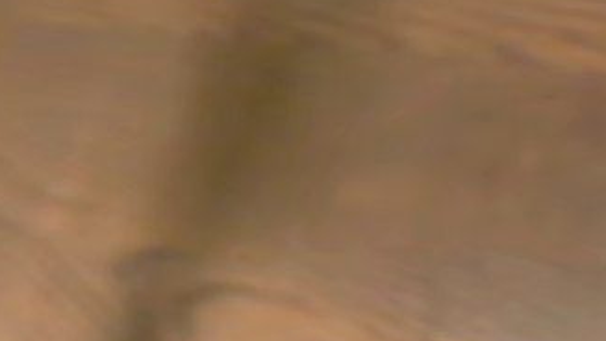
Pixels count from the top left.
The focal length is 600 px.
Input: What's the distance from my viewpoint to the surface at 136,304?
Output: That's 48.1 centimeters.
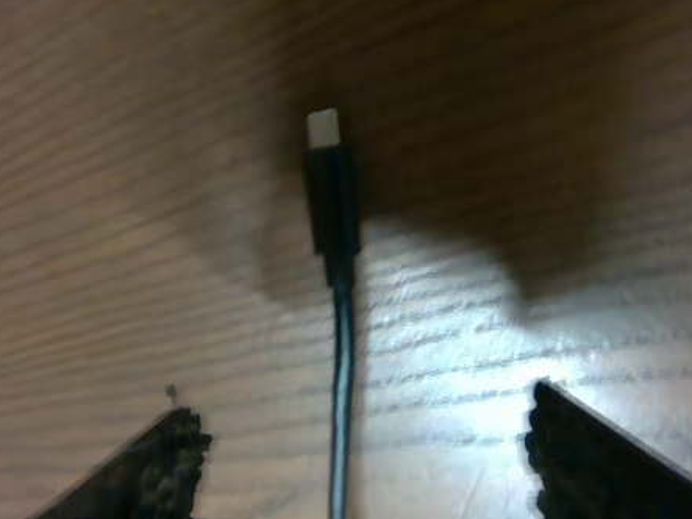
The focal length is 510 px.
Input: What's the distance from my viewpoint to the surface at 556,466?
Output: That's 8.1 centimeters.
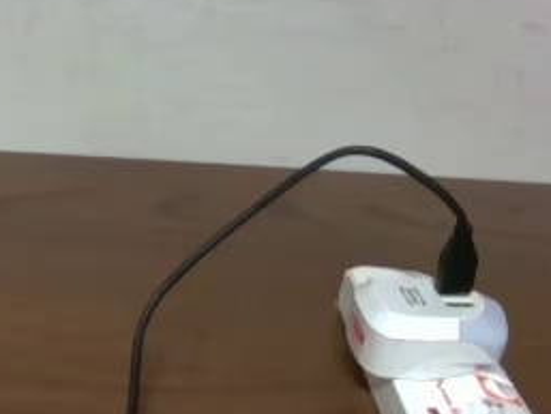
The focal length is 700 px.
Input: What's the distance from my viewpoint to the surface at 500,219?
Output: That's 59.8 centimeters.
